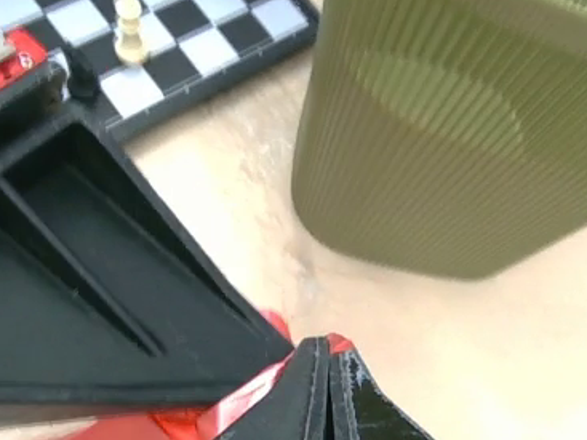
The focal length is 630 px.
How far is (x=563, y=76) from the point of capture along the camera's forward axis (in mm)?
244

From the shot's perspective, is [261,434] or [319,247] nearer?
[261,434]

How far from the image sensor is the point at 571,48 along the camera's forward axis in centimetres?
22.4

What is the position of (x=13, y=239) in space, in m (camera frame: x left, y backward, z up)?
(0.057, -0.132, -0.004)

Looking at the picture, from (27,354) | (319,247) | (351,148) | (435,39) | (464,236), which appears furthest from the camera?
(319,247)

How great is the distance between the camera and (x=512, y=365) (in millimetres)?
476

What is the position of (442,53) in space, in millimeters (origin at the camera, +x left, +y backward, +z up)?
(-61, -262, 68)

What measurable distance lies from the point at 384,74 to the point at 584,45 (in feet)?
0.322

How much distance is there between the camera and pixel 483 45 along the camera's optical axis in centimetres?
24.5

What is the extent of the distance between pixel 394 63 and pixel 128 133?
25.2cm

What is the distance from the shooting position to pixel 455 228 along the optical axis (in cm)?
40.1

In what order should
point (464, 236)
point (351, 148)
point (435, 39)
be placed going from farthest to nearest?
point (464, 236), point (351, 148), point (435, 39)

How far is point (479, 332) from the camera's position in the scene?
1.582 ft

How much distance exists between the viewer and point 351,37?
0.994 feet

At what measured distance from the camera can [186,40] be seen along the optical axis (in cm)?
51.8

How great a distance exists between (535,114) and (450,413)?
261 mm

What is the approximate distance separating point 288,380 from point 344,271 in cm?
37.4

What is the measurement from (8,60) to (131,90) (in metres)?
0.381

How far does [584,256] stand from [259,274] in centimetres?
28.3

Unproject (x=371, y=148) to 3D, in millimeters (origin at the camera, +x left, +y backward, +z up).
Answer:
(-44, -351, 39)

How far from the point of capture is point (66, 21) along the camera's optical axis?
50.5 cm

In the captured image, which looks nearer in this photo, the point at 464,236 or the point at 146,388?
the point at 146,388

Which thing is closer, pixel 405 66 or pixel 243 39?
pixel 405 66
